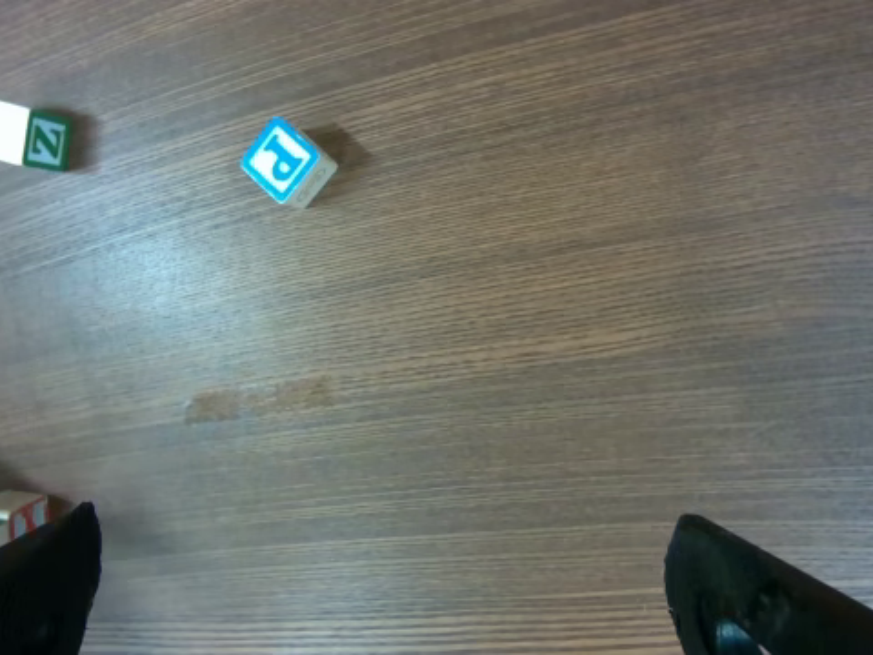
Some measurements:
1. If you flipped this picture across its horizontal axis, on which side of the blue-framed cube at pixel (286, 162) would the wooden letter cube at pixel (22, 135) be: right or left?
left
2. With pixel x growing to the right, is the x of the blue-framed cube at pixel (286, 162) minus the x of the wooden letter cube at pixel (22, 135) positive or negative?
positive
